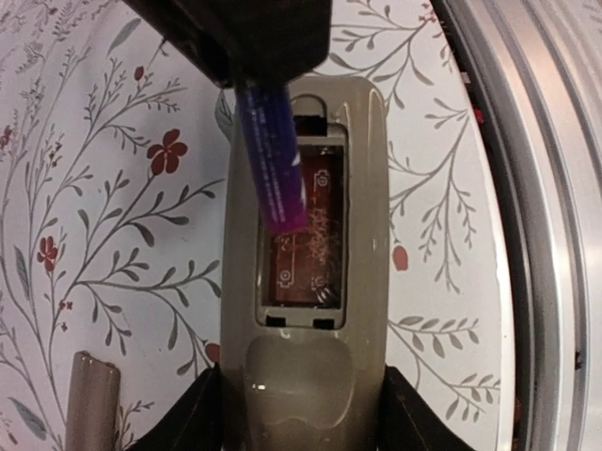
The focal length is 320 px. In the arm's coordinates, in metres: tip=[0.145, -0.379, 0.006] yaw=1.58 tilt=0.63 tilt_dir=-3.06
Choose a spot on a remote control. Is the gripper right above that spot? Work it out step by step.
Remote control: at (301, 376)
Going straight down, the gripper lands at: (299, 383)
Error right in the image ≈ 0.001 m
Error up in the image ≈ 0.007 m
Image right, in the arm's axes = (cos(yaw), sin(yaw)) = (cos(1.58), sin(1.58)) = (-0.009, 1.000)
Image up, in the arm's axes = (-sin(yaw), cos(yaw)) = (-1.000, -0.009)
Move = error right × image right + error up × image up = 0.001 × (-0.009, 1.000) + 0.007 × (-1.000, -0.009) = (-0.007, 0.001) m
New position = tip + move = (0.145, -0.379) + (-0.007, 0.001) = (0.138, -0.378) m
Distance to move = √((-0.007)² + 0.001²) = 0.007 m
Lined up (within 0.02 m)? 0.007 < 0.02, so yes
